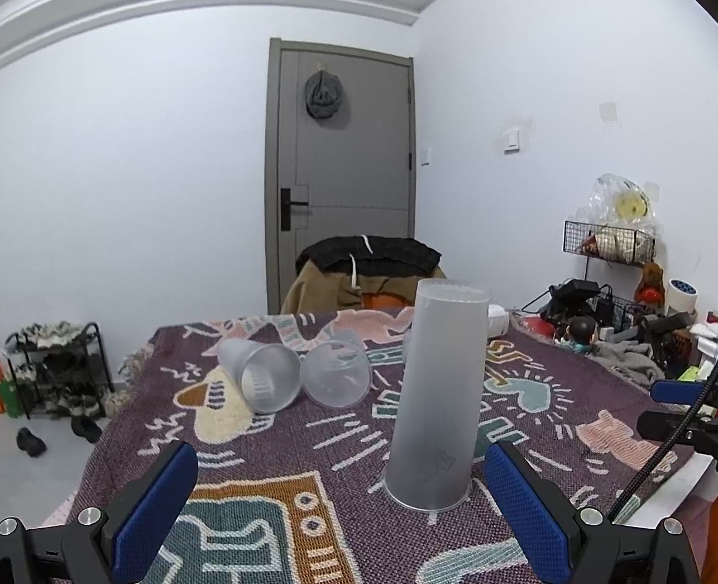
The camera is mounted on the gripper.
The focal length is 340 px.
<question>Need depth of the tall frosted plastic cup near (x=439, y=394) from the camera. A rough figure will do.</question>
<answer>23 centimeters</answer>
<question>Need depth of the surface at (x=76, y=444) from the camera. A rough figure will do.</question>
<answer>115 centimeters</answer>
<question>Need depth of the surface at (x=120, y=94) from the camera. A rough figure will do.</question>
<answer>133 centimeters</answer>
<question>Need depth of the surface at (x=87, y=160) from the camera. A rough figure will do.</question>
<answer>134 centimeters</answer>
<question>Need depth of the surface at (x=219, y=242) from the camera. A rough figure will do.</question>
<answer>172 centimeters</answer>
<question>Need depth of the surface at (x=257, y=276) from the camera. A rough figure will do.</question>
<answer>183 centimeters</answer>
